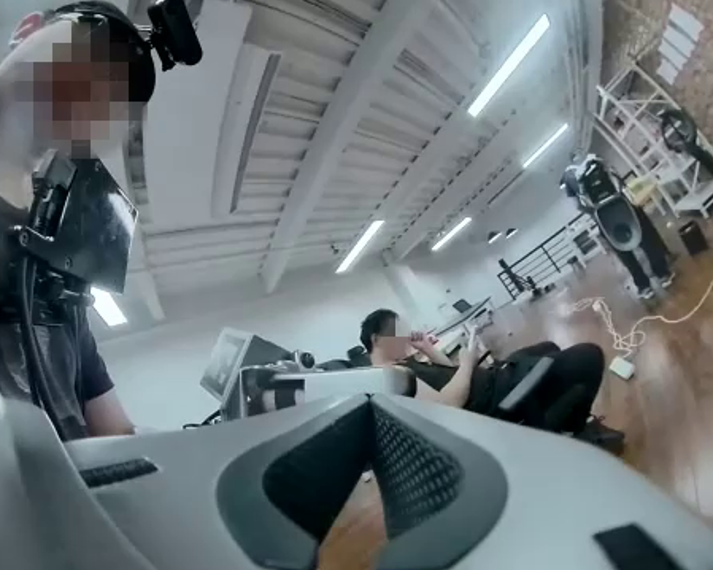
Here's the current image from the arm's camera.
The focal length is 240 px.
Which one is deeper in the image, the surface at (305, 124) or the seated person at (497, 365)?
Of the seated person at (497, 365) and the surface at (305, 124), the more distant from the viewpoint is the surface at (305, 124).
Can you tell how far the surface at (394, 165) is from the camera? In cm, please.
Relative to the camera, the surface at (394, 165) sits at a depth of 298.3 cm.
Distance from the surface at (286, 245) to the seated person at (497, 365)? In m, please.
In the real scene, the seated person at (497, 365) and the surface at (286, 245) are separated by 2.616 m, point to point.
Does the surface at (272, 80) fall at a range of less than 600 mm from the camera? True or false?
False.
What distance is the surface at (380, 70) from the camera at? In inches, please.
Looking through the camera, the surface at (380, 70) is about 53.4 in away.
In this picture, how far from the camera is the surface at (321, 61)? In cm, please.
Measured from the camera, the surface at (321, 61) is 136.6 cm away.
